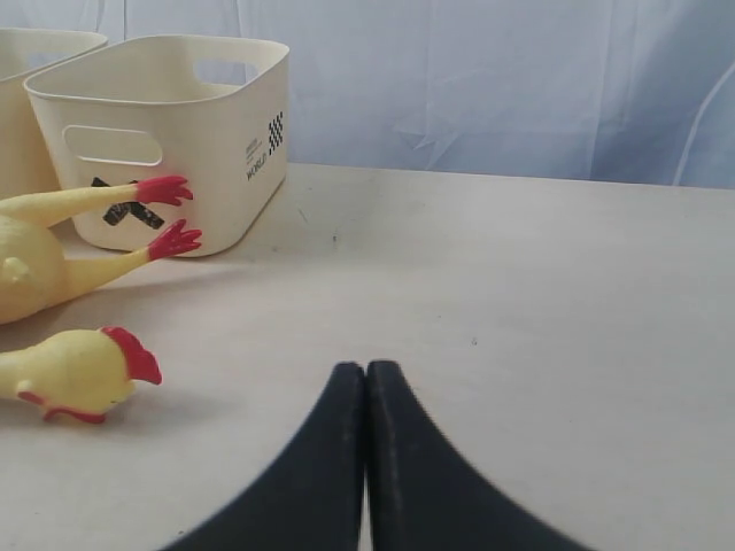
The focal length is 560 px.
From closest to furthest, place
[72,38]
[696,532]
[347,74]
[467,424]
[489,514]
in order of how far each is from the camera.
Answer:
[489,514] < [696,532] < [467,424] < [72,38] < [347,74]

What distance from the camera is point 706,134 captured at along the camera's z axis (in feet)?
2.216

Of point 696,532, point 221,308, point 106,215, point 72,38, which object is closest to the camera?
point 696,532

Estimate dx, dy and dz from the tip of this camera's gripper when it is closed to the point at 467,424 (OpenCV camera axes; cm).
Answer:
(6.2, 7.2, 22.3)

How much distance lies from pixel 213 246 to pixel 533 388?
0.942 ft

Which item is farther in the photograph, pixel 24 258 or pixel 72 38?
pixel 72 38

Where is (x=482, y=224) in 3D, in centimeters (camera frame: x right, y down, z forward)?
(11.5, -2.7, 56.0)

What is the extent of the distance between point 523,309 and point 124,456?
0.293 m

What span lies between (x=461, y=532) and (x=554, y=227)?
0.527m

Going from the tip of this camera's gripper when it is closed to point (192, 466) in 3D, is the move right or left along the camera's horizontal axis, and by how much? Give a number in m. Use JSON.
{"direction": "left", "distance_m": 0.095}

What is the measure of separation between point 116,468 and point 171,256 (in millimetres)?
221

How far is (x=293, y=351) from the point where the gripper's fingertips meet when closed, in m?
0.282

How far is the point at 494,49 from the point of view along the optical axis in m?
0.680

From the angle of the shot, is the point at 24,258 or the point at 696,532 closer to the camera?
the point at 696,532

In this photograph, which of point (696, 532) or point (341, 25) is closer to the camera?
point (696, 532)

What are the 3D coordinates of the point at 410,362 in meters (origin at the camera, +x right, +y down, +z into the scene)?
(0.030, 0.076, 0.388)

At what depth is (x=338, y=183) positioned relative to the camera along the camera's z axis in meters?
0.636

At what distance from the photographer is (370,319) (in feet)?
1.400

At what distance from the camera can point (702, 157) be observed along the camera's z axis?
68.7 cm

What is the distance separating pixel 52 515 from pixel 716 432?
372 mm

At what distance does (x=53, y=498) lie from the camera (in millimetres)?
296

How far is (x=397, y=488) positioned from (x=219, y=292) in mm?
402

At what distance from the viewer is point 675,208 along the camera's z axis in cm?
59.6

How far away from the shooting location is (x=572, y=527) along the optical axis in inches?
11.34

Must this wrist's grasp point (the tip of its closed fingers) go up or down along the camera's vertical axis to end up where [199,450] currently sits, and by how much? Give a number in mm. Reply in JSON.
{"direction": "down", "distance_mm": 81}

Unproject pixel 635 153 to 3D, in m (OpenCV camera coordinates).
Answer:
(0.331, -0.121, 0.701)

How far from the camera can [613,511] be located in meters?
0.296
